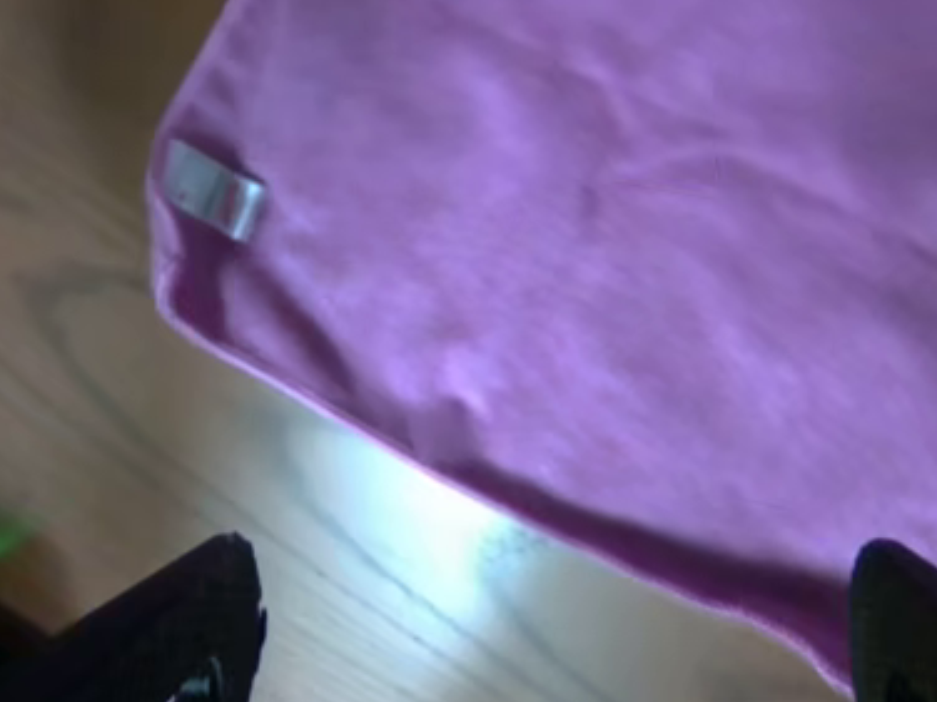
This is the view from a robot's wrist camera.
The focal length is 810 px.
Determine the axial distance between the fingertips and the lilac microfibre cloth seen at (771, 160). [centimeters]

16.3 centimeters from the fingertips.

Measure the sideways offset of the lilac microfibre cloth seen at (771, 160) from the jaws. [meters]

It's 0.065 meters to the right.

